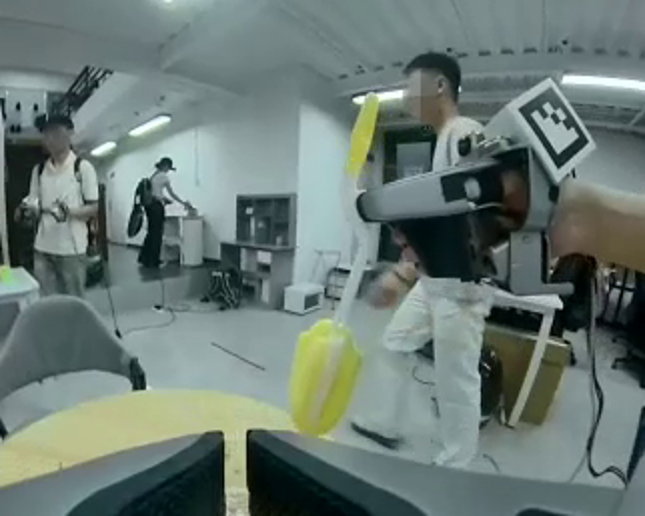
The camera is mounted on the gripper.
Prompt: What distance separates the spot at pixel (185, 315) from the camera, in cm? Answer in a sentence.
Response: Looking through the camera, the spot at pixel (185, 315) is about 286.9 centimeters away.

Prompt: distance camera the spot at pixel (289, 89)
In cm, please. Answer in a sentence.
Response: The distance between the lens and the spot at pixel (289, 89) is 338.8 centimeters.

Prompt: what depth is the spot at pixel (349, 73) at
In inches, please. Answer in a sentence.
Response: The spot at pixel (349, 73) appears at a camera distance of 142.3 inches.

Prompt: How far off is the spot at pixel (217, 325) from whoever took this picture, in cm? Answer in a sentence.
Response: The spot at pixel (217, 325) appears at a camera distance of 271.2 centimeters.

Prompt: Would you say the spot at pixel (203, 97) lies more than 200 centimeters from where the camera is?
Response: yep

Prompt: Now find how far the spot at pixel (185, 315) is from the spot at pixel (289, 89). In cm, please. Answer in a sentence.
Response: A straight line from the spot at pixel (289, 89) to the spot at pixel (185, 315) would be 285.5 centimeters long.

